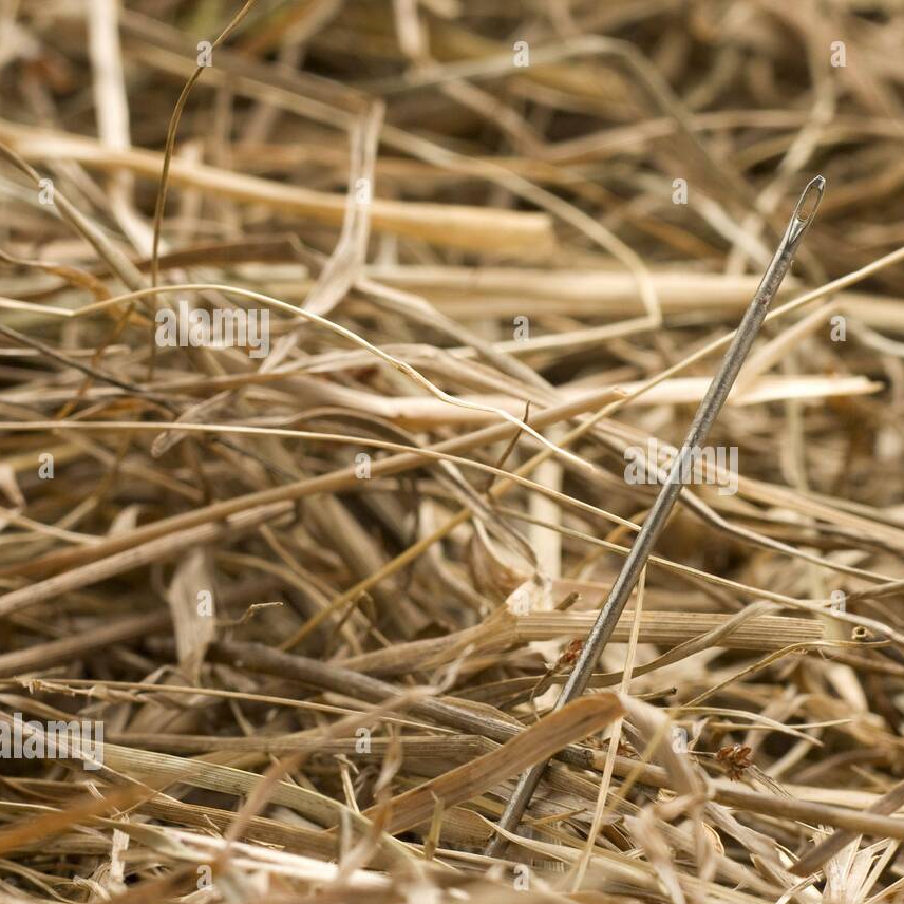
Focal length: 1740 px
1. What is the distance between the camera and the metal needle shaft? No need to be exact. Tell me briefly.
The camera is 13 cm from the metal needle shaft.
